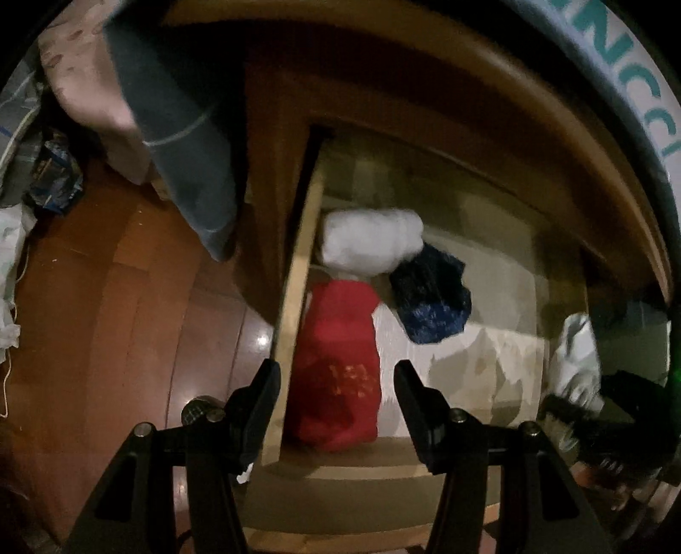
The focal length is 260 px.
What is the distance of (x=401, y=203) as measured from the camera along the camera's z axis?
0.260 m

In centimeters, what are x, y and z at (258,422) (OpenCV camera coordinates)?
(-2.8, 4.6, 8.3)

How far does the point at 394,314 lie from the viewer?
9.22 inches

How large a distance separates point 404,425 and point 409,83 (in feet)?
0.816

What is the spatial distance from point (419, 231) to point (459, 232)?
0.098 meters

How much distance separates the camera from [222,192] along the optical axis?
0.166 meters

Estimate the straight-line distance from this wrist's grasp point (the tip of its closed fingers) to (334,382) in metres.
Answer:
0.044

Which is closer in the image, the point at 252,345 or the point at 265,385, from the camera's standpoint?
the point at 265,385

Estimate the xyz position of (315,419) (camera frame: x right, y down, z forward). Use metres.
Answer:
(-0.014, 0.083, 0.160)

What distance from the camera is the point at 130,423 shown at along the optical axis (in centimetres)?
36.1

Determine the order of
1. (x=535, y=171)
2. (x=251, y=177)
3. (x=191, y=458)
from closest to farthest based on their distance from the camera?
(x=191, y=458)
(x=535, y=171)
(x=251, y=177)

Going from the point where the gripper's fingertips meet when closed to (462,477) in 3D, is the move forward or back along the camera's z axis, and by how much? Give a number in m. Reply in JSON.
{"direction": "back", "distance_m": 0.081}

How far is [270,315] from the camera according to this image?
477 millimetres

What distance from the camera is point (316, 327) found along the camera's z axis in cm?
17.6

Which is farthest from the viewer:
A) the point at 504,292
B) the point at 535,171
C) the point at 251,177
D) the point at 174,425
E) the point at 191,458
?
the point at 174,425

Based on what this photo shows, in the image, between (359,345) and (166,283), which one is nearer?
(359,345)

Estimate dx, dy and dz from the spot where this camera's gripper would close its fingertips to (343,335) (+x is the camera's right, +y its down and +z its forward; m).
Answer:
(0.004, -0.007, 0.042)

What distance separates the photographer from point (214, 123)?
0.335ft

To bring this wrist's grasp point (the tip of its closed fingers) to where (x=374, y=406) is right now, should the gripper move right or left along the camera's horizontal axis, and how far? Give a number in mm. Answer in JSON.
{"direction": "right", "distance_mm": 27}

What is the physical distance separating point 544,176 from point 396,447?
0.222 meters

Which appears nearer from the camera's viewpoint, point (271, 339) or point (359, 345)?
point (359, 345)

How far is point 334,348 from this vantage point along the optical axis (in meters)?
0.172

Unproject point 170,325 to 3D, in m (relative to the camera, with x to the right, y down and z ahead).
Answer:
(-0.320, 0.061, 0.428)

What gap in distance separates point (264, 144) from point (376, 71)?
7.2cm

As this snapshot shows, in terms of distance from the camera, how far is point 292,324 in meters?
0.148

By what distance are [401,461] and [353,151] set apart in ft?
0.929

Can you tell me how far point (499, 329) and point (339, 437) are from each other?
0.716ft
